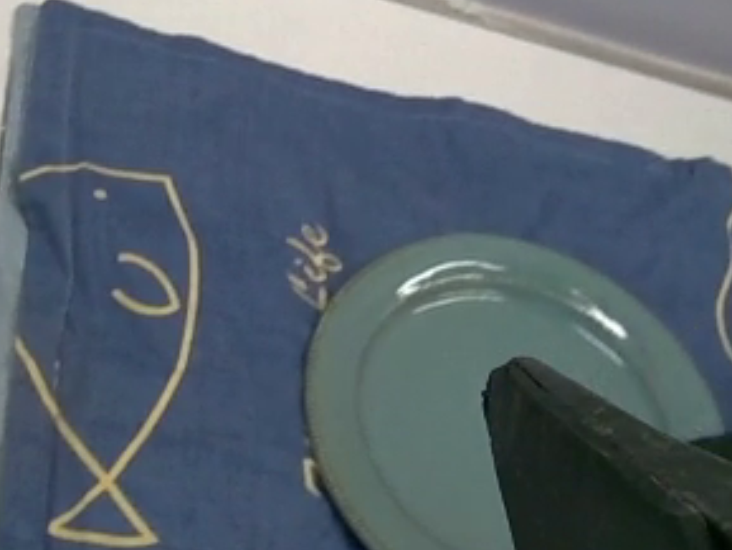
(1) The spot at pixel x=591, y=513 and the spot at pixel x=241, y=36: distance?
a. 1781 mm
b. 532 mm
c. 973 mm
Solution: b
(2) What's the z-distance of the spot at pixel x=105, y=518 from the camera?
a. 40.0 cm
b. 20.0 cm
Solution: a
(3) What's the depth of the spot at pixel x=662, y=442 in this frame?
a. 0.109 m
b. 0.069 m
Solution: a
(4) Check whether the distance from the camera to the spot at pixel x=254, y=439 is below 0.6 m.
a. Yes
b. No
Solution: a
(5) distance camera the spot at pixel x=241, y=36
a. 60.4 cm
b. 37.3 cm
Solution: a
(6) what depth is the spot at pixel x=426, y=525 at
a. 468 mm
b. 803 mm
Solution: a
